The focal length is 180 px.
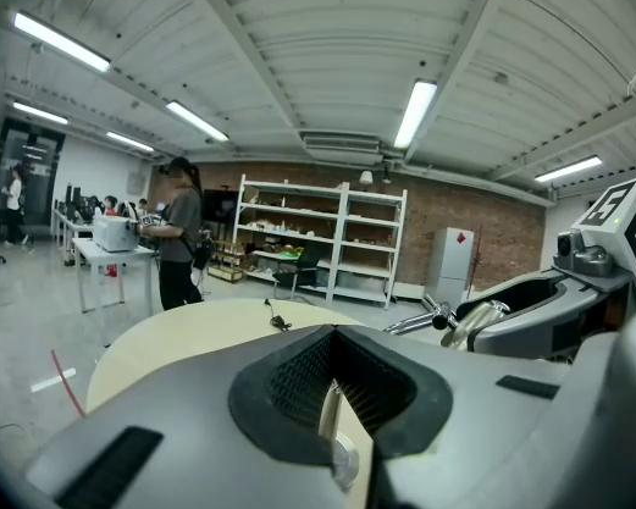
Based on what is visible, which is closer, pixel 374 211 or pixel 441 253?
pixel 441 253

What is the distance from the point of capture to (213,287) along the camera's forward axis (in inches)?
109.39

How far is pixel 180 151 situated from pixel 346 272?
17.352ft

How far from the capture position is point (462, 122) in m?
1.649

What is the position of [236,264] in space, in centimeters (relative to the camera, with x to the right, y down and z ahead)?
(-155.2, 20.1, 338.9)

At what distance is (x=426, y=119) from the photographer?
1.621 m

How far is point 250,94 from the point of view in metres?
1.896

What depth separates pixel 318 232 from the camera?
3.506m

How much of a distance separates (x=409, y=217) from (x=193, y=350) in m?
3.619

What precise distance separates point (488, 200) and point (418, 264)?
6.883ft

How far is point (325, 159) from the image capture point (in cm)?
336.4

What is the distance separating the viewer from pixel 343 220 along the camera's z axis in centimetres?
286.3

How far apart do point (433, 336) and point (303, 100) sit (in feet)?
11.777

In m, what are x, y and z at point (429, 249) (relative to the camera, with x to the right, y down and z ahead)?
(2.141, -0.063, 3.211)

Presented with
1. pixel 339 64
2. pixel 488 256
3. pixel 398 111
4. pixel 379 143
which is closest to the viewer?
pixel 339 64

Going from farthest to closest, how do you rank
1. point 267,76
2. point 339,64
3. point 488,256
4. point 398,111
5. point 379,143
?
point 488,256
point 379,143
point 398,111
point 267,76
point 339,64

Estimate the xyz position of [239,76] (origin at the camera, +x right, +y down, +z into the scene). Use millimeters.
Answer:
(-977, -2073, 1532)

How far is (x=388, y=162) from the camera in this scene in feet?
9.538

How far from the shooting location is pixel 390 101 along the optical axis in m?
1.703

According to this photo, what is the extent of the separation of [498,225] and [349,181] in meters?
3.334

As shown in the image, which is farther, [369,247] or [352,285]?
[352,285]

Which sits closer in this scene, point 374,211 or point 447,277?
point 447,277

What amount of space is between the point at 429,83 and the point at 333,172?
2.573m
